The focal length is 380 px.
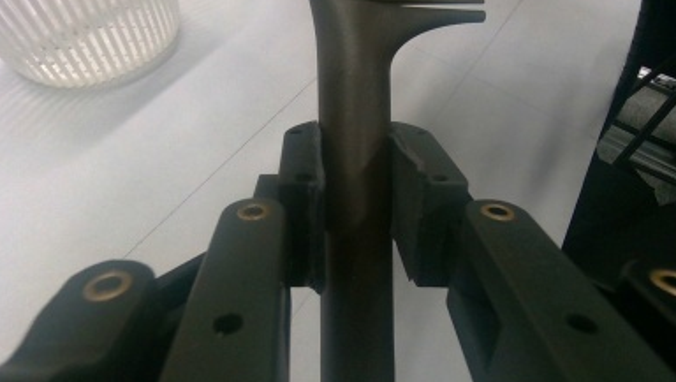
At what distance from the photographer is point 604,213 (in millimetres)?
257

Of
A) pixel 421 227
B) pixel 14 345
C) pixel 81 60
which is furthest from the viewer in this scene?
pixel 81 60

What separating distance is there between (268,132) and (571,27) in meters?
0.309

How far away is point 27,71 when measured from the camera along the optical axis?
0.239 meters

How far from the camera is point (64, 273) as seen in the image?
0.192 m

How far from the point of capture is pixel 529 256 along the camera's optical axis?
0.068 meters

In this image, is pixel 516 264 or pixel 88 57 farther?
pixel 88 57

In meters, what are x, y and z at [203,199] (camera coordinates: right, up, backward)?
(-0.080, -0.005, -0.223)

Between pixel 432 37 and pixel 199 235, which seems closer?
pixel 199 235

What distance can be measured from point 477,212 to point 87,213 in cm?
21.5

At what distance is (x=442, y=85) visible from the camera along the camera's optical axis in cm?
29.9

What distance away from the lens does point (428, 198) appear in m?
0.085

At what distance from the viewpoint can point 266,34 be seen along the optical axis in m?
0.308

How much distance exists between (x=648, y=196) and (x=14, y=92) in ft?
1.455

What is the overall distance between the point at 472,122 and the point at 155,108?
224mm

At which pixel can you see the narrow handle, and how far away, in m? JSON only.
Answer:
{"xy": [356, 199], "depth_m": 0.104}

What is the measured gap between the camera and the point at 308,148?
0.100 m

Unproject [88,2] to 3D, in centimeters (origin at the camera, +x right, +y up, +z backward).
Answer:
(-14.2, 10.8, -21.2)
